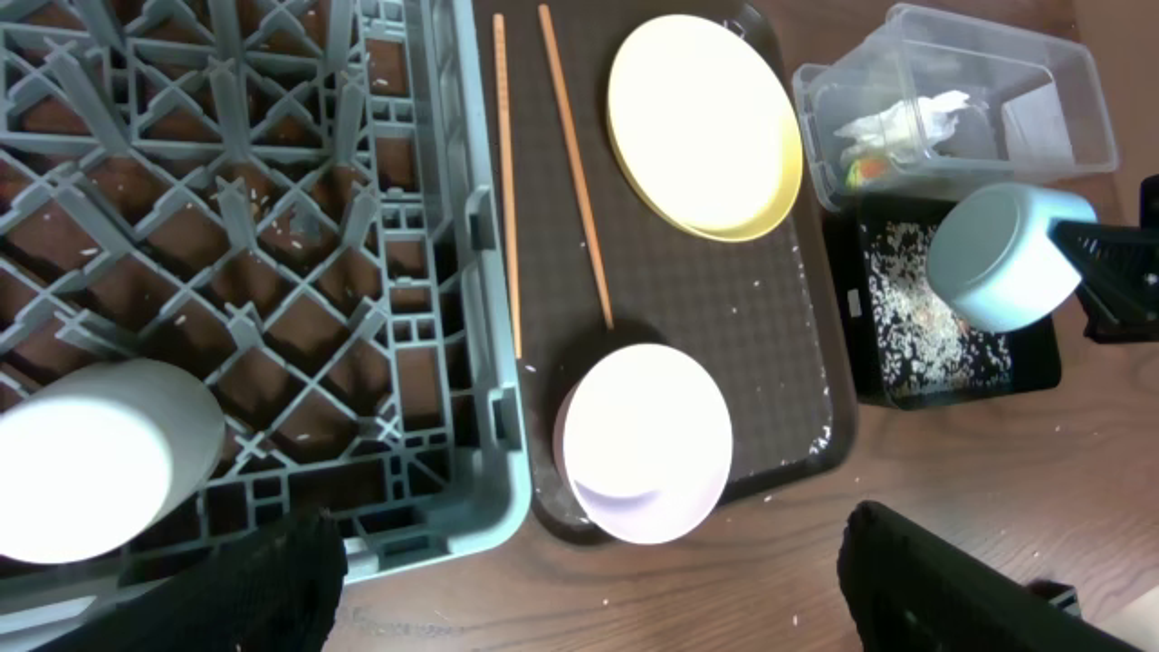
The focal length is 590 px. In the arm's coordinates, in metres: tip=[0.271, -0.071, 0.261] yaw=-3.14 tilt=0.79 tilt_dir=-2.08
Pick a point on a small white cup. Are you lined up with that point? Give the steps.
Small white cup: at (114, 435)
Spot straight below the gripper: (372, 473)
Error right in the picture ≈ -0.098 m
Error up in the picture ≈ 0.016 m
Picture right, in the arm's axes = (cos(yaw), sin(yaw)) = (cos(-3.14), sin(-3.14)) = (-1.000, -0.002)
Picture up, in the arm's axes = (-sin(yaw), cos(yaw)) = (0.002, -1.000)
Move = error right × picture right + error up × picture up = -0.098 × (-1.000, -0.002) + 0.016 × (0.002, -1.000) = (0.098, -0.016) m
Target = tip + move = (0.271, -0.071) + (0.098, -0.016) = (0.369, -0.087) m
Distance to move = √(0.098² + (-0.016)²) = 0.099 m
Lined up (within 0.02 m)? 0.099 ≥ 0.02, so no
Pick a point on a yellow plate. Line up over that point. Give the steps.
Yellow plate: at (701, 120)
Spot straight below the gripper: (372, 473)
Error right in the picture ≈ 0.228 m
Error up in the picture ≈ 0.276 m
Picture right, in the arm's axes = (cos(yaw), sin(yaw)) = (cos(-3.14), sin(-3.14)) = (-1.000, -0.002)
Picture up, in the arm's axes = (-sin(yaw), cos(yaw)) = (0.002, -1.000)
Move = error right × picture right + error up × picture up = 0.228 × (-1.000, -0.002) + 0.276 × (0.002, -1.000) = (-0.227, -0.276) m
Target = tip + move = (0.271, -0.071) + (-0.227, -0.276) = (0.044, -0.347) m
Distance to move = √((-0.227)² + (-0.276)²) = 0.357 m
Lined up before moving (within 0.02 m)? 0.357 ≥ 0.02, so no
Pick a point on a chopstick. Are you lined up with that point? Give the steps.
Chopstick: at (598, 259)
Spot straight below the gripper: (372, 473)
Error right in the picture ≈ 0.137 m
Error up in the picture ≈ 0.145 m
Picture right, in the arm's axes = (cos(yaw), sin(yaw)) = (cos(-3.14), sin(-3.14)) = (-1.000, -0.002)
Picture up, in the arm's axes = (-sin(yaw), cos(yaw)) = (0.002, -1.000)
Move = error right × picture right + error up × picture up = 0.137 × (-1.000, -0.002) + 0.145 × (0.002, -1.000) = (-0.137, -0.145) m
Target = tip + move = (0.271, -0.071) + (-0.137, -0.145) = (0.134, -0.216) m
Distance to move = √((-0.137)² + (-0.145)²) = 0.199 m
Lined up (within 0.02 m)? 0.199 ≥ 0.02, so no
